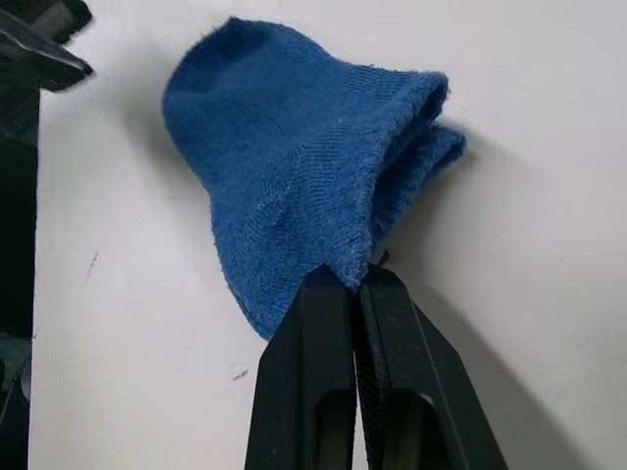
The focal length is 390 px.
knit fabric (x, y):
<293, 186>
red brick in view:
No
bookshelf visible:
No
